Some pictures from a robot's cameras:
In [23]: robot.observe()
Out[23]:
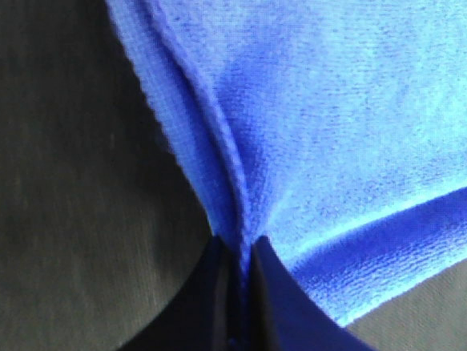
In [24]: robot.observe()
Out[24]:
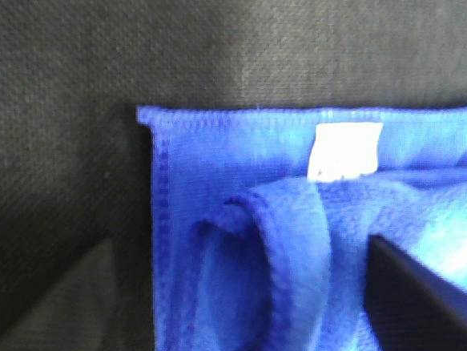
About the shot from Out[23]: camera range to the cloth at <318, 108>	12.3 cm
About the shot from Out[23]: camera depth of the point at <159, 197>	12.3 cm
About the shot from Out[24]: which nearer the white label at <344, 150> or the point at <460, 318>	The point at <460, 318>
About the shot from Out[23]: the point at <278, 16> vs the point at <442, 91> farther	The point at <442, 91>
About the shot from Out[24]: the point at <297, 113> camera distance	12.8 cm
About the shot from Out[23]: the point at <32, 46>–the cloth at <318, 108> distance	8.0 cm
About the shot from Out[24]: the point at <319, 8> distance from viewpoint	12.4 cm
